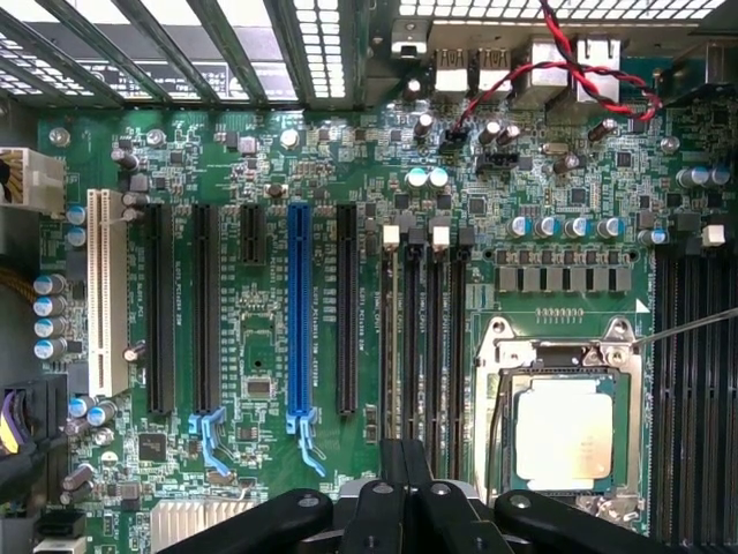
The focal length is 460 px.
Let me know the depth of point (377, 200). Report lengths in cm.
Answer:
20.3 centimeters
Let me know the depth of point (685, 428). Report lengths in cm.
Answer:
20.6 centimeters
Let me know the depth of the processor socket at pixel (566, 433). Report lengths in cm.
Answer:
19.9 centimeters
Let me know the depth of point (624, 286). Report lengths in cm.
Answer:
20.0 centimeters
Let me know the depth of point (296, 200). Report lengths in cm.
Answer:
20.2 centimeters
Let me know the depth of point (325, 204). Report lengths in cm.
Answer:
20.2 centimeters
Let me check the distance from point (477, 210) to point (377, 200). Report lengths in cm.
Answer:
4.5 centimeters
